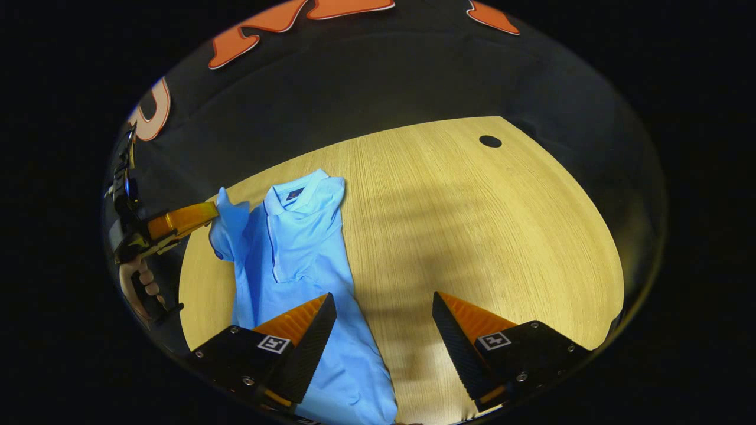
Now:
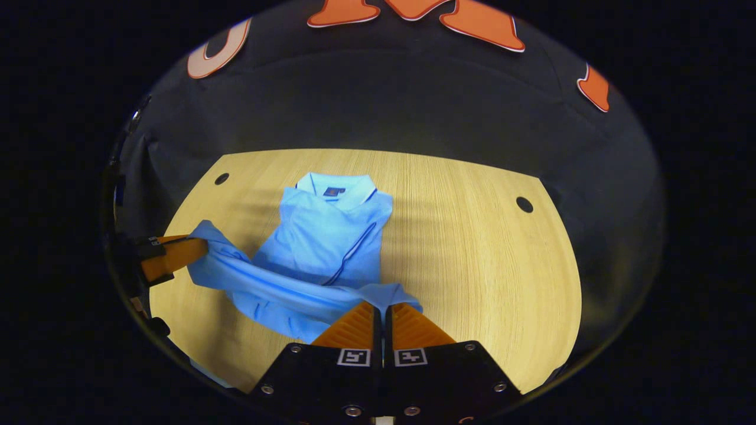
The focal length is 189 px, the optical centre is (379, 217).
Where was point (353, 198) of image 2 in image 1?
[308, 192]
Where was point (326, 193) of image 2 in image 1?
[288, 198]
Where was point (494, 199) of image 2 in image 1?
[453, 146]
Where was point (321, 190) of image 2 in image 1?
[284, 197]
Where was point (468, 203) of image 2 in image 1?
[426, 159]
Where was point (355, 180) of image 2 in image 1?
[309, 177]
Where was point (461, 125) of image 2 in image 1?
[388, 90]
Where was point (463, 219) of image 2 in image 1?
[423, 174]
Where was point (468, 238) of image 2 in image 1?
[434, 191]
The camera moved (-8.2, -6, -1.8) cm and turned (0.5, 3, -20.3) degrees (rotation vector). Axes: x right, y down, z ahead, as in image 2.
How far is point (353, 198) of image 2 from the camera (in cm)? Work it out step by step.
Same point in image 1: (308, 192)
Lens distortion: small
With the camera's turn undone = (308, 192) rotated by (-0.5, -3, 20.3) degrees = (310, 168)
Parallax in x = 310 - 353 = -43 px
Pixels from centre = 310 - 379 = -69 px
Depth = (focal length * move right - pixels from centre * move ahead) / parallax = (189 * (-8.2) - (-69) * (-1.8)) / (-43) = (-1549.8 - 124.2) / (-43) = -1674 / (-43) = 38.9 cm
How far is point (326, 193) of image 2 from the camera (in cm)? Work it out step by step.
Same point in image 1: (288, 198)
Lens distortion: too large to triangulate
Depth by eye: about 40.1 cm
